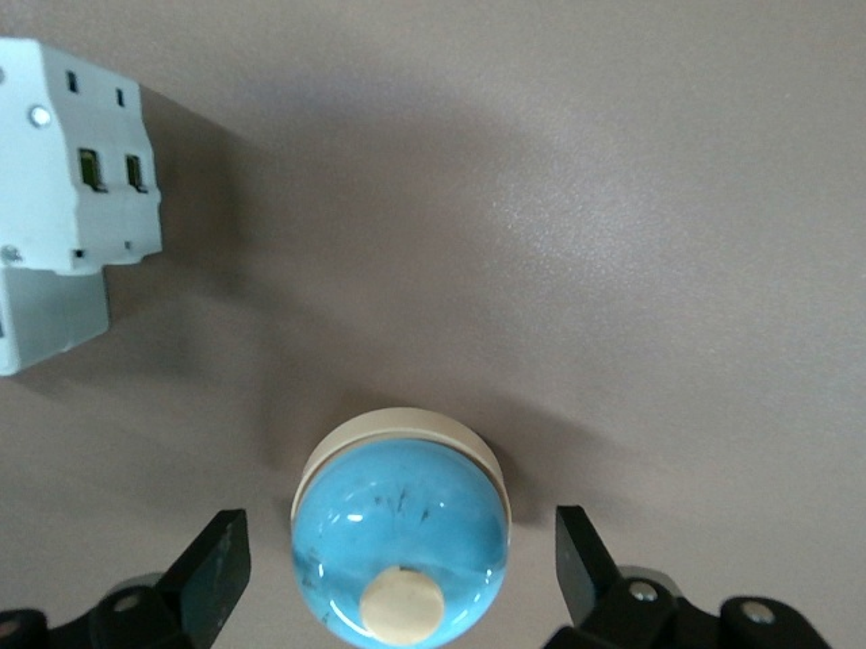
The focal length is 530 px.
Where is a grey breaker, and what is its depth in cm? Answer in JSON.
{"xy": [61, 258], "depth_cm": 10.7}
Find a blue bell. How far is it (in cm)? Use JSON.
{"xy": [401, 530], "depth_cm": 12.3}
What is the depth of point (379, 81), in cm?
12.9
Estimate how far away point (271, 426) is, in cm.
15.2
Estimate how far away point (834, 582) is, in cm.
17.3
